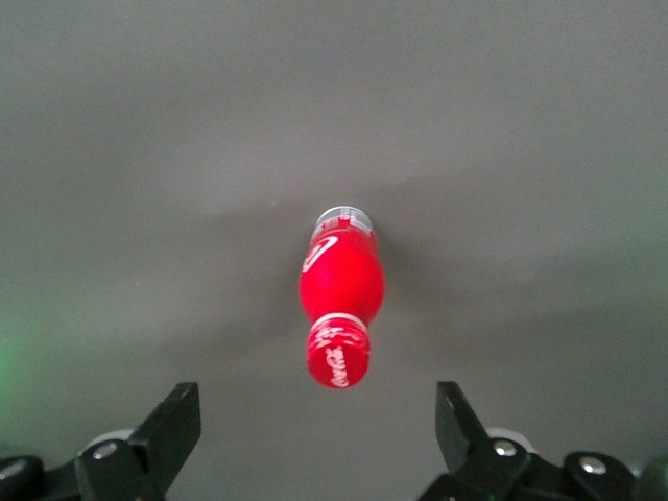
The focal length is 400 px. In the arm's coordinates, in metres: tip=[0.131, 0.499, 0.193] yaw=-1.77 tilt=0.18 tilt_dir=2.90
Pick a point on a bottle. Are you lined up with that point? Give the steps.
Bottle: pixel (341, 282)
Going straight down, the gripper lands at: (316, 359)
Error right in the image ≈ 0.011 m
Error up in the image ≈ 0.016 m
Image right, in the arm's axes = (cos(yaw), sin(yaw)) = (cos(-1.77), sin(-1.77)) = (-0.198, -0.980)
Image up, in the arm's axes = (-sin(yaw), cos(yaw)) = (0.980, -0.198)
Move = error right × image right + error up × image up = 0.011 × (-0.198, -0.980) + 0.016 × (0.980, -0.198) = (0.014, -0.014) m
Target = tip + move = (0.131, 0.499) + (0.014, -0.014) = (0.145, 0.485) m
Distance to move = √(0.014² + (-0.014)²) = 0.01980 m
Lined up (within 0.02 m)? 0.01980 < 0.02, so yes
